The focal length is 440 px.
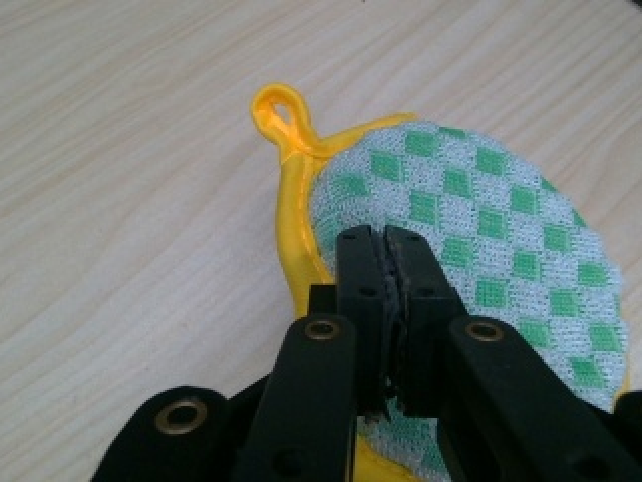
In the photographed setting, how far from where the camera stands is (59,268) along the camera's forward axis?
178 mm

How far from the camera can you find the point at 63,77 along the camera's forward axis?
211 millimetres

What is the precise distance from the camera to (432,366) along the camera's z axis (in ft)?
0.262

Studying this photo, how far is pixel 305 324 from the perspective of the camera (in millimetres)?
74

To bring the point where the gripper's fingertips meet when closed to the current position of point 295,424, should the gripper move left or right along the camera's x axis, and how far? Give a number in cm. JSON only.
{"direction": "left", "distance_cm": 1.8}

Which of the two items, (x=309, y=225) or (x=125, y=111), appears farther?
(x=125, y=111)

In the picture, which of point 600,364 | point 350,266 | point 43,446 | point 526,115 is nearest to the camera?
point 350,266

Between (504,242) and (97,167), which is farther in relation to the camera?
(97,167)

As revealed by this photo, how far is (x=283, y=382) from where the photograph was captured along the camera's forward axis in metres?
0.061

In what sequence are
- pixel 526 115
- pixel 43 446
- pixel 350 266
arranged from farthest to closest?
pixel 526 115 > pixel 43 446 > pixel 350 266

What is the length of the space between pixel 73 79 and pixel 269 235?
0.127 metres

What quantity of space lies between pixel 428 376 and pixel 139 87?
0.190 metres

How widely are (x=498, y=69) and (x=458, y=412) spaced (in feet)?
0.568

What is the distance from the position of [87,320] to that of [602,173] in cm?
21.4

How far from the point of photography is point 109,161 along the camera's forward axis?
193 millimetres

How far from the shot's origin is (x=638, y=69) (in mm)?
190

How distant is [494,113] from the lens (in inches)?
7.38

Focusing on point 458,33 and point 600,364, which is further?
point 458,33

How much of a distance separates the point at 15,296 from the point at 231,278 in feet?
0.282

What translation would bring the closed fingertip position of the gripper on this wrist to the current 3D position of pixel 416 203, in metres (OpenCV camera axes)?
(0.016, -0.020, 0.027)

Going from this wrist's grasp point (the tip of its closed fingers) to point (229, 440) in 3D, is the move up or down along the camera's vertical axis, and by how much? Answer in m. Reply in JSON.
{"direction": "down", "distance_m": 0.019}

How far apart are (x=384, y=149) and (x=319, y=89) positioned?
66mm

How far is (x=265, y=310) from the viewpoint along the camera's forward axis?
6.54 inches

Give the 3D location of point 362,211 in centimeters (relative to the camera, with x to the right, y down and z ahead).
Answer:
(1.3, -0.9, 13.2)

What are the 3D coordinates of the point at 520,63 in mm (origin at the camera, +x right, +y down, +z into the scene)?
(92, -82, 196)

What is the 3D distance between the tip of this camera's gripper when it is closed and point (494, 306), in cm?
4.2

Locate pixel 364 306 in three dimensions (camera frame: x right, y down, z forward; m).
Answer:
(0.008, 0.012, 0.080)
